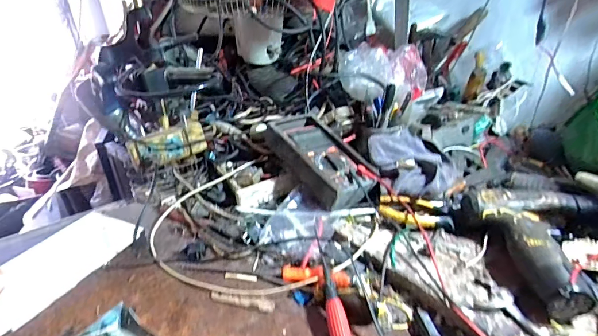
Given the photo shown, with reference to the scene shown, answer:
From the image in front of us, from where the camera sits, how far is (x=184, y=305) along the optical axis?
1.525 feet

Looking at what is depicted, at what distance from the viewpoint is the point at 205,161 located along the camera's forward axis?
0.745 meters

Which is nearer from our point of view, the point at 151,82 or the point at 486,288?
the point at 486,288

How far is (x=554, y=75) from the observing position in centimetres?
73.8

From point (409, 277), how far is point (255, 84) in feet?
2.222

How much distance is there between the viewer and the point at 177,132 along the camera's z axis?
64.7cm

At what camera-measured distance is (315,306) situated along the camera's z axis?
466mm

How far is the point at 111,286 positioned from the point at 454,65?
930 mm

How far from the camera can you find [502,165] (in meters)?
0.727

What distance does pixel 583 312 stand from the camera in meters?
0.402

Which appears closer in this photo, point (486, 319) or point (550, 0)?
point (486, 319)

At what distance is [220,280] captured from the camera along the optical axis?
0.505 metres

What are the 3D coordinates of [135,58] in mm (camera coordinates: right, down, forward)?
(-280, -187, 606)

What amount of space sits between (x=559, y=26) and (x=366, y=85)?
15.54 inches

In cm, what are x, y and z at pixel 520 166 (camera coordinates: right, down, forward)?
(44.9, -0.1, 78.3)

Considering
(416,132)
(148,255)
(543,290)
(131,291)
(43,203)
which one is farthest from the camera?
(43,203)

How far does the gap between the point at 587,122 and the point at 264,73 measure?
0.698 meters

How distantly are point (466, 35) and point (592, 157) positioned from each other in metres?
0.463

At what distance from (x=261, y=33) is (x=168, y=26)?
26.7 centimetres

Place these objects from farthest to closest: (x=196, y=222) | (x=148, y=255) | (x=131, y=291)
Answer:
(x=196, y=222) > (x=148, y=255) > (x=131, y=291)

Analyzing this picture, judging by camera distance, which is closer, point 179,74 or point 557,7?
point 179,74

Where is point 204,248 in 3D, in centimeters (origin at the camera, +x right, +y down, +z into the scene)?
(-14.9, 12.7, 55.4)

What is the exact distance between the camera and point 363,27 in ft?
3.158
